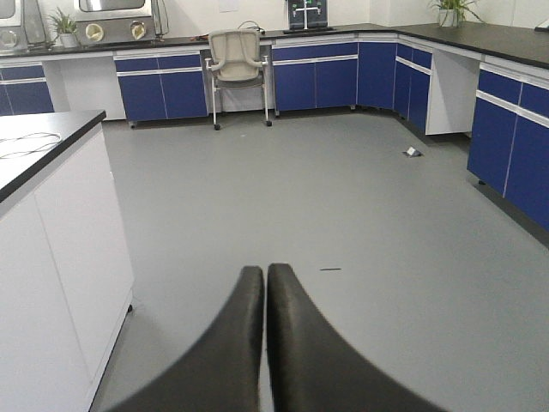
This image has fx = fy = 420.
In terms of distance from the camera, does the point at (221, 80) exceed the point at (286, 240)?

yep

In terms of distance from the camera, does the point at (151, 62) exceed the point at (518, 242)?

yep

In terms of distance from the camera, does the point at (353, 35) exceed the point at (503, 124)?

yep

Give me the direct distance from the point at (503, 124) to the point at (518, 242). Tell me briefly.

Approximately 59 cm.

How far from the camera would you say the point at (177, 39) is? Tell me briefly.

About 407 cm.

If you stretched a string from the point at (286, 240) straight to the point at (353, 35), how long would it be? Tell me briefly.

Around 254 cm.

